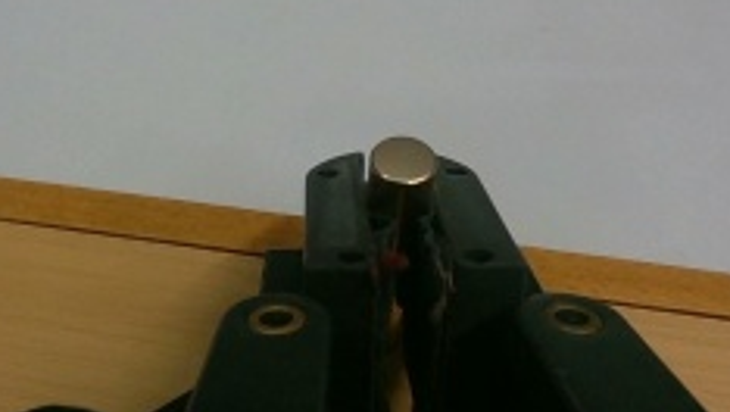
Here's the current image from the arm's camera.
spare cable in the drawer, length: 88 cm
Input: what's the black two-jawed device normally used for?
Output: It's used for gripping and holding objects.
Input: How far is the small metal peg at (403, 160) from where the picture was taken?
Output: ~8.6 cm
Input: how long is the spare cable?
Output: The spare cable is 88 cm long.
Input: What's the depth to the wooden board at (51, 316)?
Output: ~10.9 cm
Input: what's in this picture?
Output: A black gripper is holding a small shiny metal piece, with a wooden surface and a plain pale grey area behind it.
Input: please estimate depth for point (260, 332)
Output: ~6.7 cm
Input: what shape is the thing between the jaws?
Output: It's a cylinder with a flat round end.
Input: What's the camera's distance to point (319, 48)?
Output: ~17.7 cm
